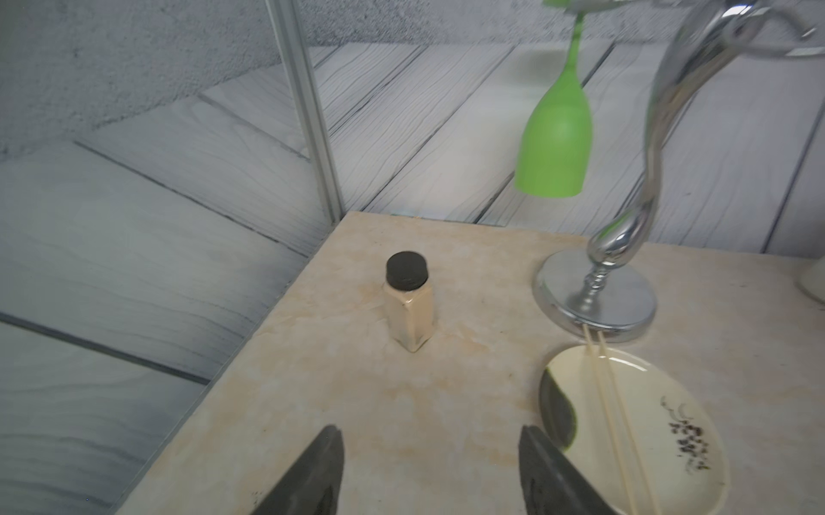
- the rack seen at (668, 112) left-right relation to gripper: right
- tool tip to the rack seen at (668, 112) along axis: 20.5 cm
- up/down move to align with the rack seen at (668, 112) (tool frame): up 9.2 cm
